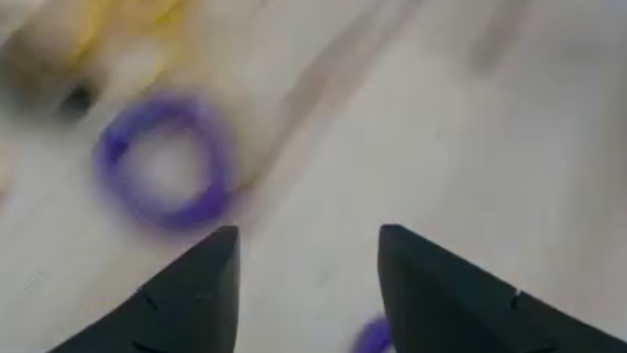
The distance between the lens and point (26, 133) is 7 inches.
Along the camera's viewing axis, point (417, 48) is 9 inches out.
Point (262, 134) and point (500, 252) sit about 4 inches from each other.
